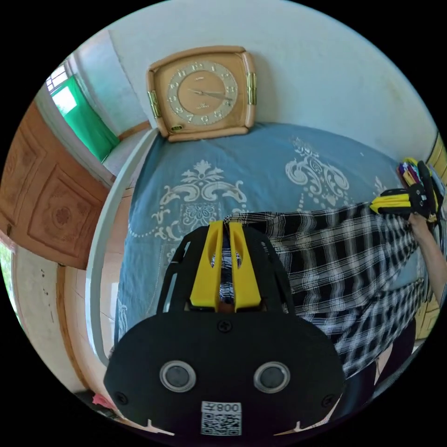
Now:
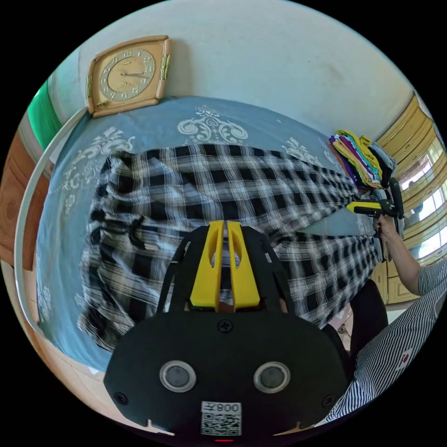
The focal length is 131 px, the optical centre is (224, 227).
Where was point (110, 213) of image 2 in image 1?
hidden
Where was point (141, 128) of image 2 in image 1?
[246, 169]
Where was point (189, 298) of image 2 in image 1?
on the gripper
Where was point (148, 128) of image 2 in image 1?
[254, 170]
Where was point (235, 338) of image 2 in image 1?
on the gripper
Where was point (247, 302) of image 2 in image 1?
on the gripper
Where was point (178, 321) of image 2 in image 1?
on the gripper
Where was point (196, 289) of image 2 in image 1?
on the gripper
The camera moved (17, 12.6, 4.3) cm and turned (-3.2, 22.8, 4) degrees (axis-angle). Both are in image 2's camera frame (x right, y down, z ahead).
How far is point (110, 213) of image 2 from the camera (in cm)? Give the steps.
In image 1: hidden, so can't triangulate
Estimated depth: about 18.2 cm
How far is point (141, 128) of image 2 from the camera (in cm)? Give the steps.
In image 1: (246, 169)
Lens distortion: too large to triangulate
Estimated depth: about 28.6 cm
